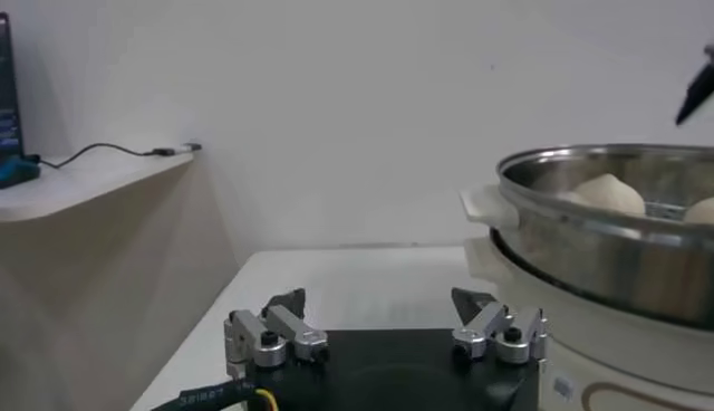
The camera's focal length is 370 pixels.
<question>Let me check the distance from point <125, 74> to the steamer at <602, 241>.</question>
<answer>The distance is about 77.5 cm.</answer>
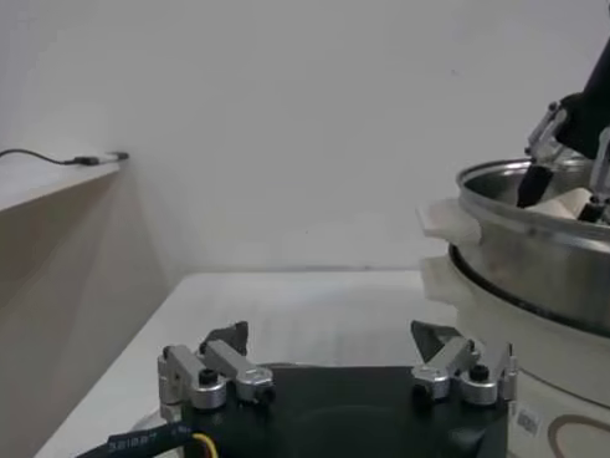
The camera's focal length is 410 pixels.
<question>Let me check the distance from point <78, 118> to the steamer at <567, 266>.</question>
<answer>The distance is about 72.5 cm.</answer>
